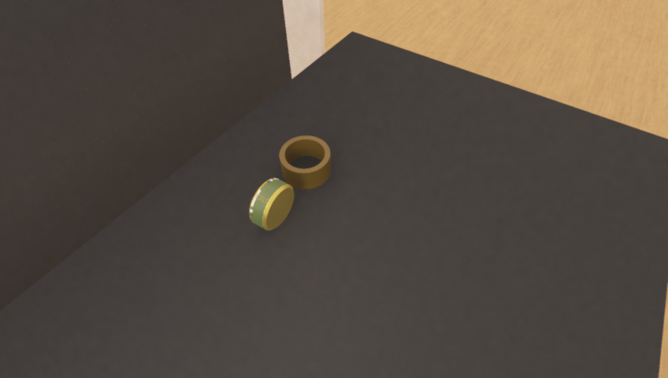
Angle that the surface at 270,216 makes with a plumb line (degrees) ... 1
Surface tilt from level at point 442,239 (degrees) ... 0
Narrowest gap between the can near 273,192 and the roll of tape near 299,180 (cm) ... 3.1
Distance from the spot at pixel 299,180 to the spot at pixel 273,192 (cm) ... 9.9
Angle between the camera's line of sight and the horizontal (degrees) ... 53
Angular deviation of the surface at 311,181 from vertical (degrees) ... 0
